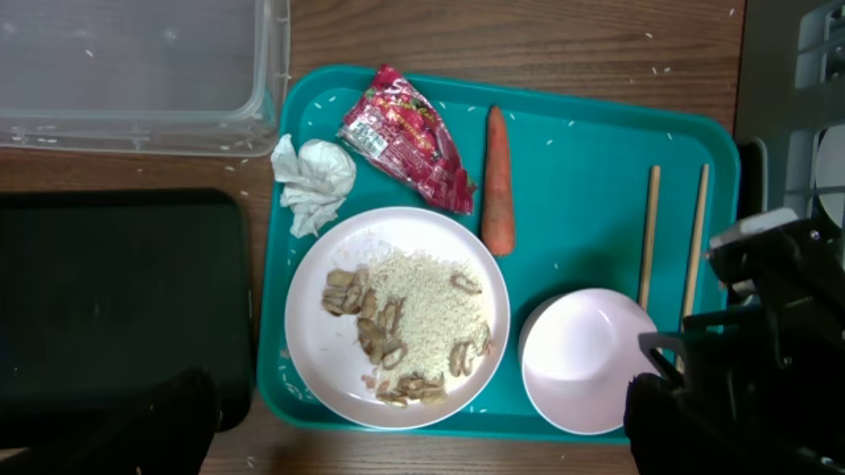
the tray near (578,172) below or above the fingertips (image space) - Above
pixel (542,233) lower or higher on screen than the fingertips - Higher
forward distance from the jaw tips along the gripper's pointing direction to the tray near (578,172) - 0.306 metres
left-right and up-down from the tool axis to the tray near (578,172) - Right: 0.141 metres, down: 0.044 metres
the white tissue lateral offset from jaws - Left: 0.084 metres
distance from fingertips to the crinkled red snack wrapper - 0.286 metres
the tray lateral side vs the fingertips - Right
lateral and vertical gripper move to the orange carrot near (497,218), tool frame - Right: 0.061 metres, down: 0.069 metres
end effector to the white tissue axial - 0.249 metres
